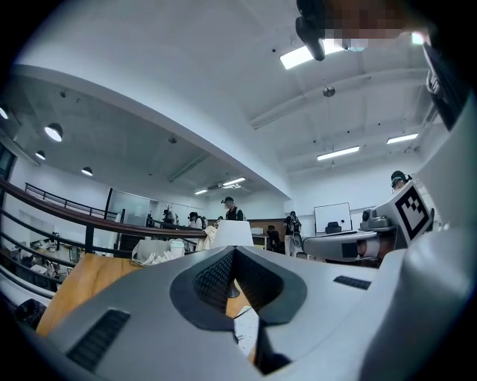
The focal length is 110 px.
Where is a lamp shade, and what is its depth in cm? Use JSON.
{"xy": [230, 232], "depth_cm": 43.8}
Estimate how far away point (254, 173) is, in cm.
221.3
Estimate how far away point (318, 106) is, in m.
1.805
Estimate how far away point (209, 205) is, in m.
5.895
